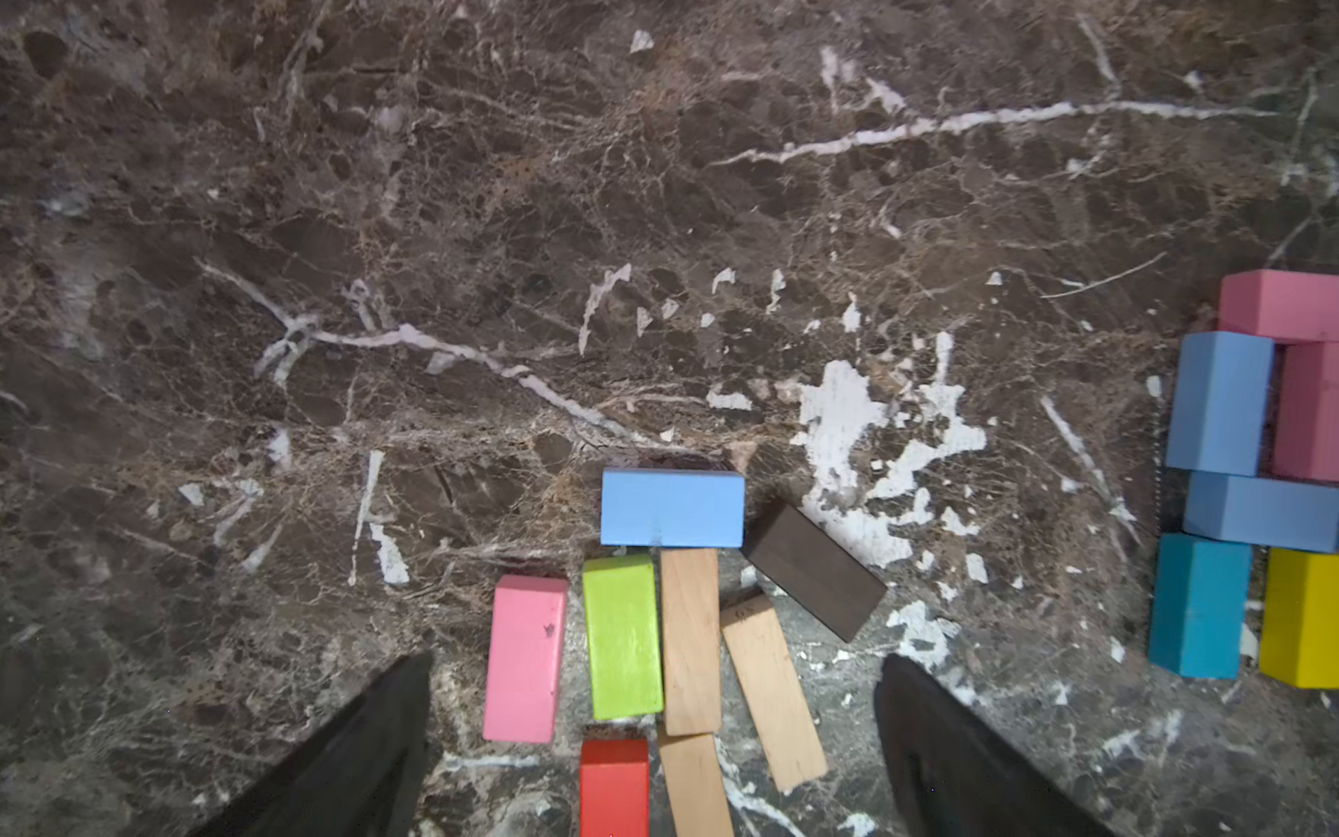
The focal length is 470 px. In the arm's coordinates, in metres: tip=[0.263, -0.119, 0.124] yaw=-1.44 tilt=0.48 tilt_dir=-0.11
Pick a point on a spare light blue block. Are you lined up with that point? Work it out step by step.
Spare light blue block: at (671, 508)
Spot straight below the gripper: (626, 544)
Gap right in the image: about 0.019 m
Gap up in the image: about 0.014 m
Image right, in the arm's axes = (cos(yaw), sin(yaw)) = (cos(-1.44), sin(-1.44)) = (0.130, -0.991)
Image up, in the arm's axes = (-sin(yaw), cos(yaw)) = (0.991, 0.130)
Move = gap right * image right + gap up * image up = 0.019 * (0.130, -0.991) + 0.014 * (0.991, 0.130) = (0.016, -0.017) m
New position = tip + move = (0.263, -0.119) + (0.016, -0.017) = (0.279, -0.136) m
Distance to move = sqrt(0.016^2 + (-0.017)^2) = 0.023 m
Lined up (within 0.02 m)? 0.023 >= 0.02, so no
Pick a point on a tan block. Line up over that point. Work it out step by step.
Tan block: at (691, 642)
Spot straight below the gripper: (626, 544)
Gap right in the image: about 0.027 m
Gap up in the image: about -0.040 m
Image right, in the arm's axes = (cos(yaw), sin(yaw)) = (cos(-1.44), sin(-1.44)) = (0.130, -0.991)
Image up, in the arm's axes = (-sin(yaw), cos(yaw)) = (0.991, 0.130)
Move = gap right * image right + gap up * image up = 0.027 * (0.130, -0.991) + (-0.040) * (0.991, 0.130) = (-0.036, -0.032) m
New position = tip + move = (0.263, -0.119) + (-0.036, -0.032) = (0.227, -0.151) m
Distance to move = sqrt((-0.036)^2 + (-0.032)^2) = 0.048 m
Lined up before the move (within 0.02 m)? 0.048 >= 0.02, so no
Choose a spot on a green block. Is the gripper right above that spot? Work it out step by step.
Green block: at (623, 637)
Spot straight below the gripper: (626, 544)
Gap right in the image: about -0.002 m
Gap up in the image: about -0.037 m
Image right, in the arm's axes = (cos(yaw), sin(yaw)) = (cos(-1.44), sin(-1.44)) = (0.130, -0.991)
Image up, in the arm's axes = (-sin(yaw), cos(yaw)) = (0.991, 0.130)
Move = gap right * image right + gap up * image up = -0.002 * (0.130, -0.991) + (-0.037) * (0.991, 0.130) = (-0.037, -0.003) m
New position = tip + move = (0.263, -0.119) + (-0.037, -0.003) = (0.226, -0.122) m
Distance to move = sqrt((-0.037)^2 + (-0.003)^2) = 0.037 m
Lined up (within 0.02 m)? 0.037 >= 0.02, so no
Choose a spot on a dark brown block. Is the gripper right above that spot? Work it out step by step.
Dark brown block: at (811, 572)
Spot straight below the gripper: (626, 544)
Gap right in the image: about 0.079 m
Gap up in the image: about -0.013 m
Image right, in the arm's axes = (cos(yaw), sin(yaw)) = (cos(-1.44), sin(-1.44)) = (0.130, -0.991)
Image up, in the arm's axes = (-sin(yaw), cos(yaw)) = (0.991, 0.130)
Move = gap right * image right + gap up * image up = 0.079 * (0.130, -0.991) + (-0.013) * (0.991, 0.130) = (-0.003, -0.080) m
New position = tip + move = (0.263, -0.119) + (-0.003, -0.080) = (0.260, -0.199) m
Distance to move = sqrt((-0.003)^2 + (-0.080)^2) = 0.080 m
Lined up (within 0.02 m)? 0.080 >= 0.02, so no
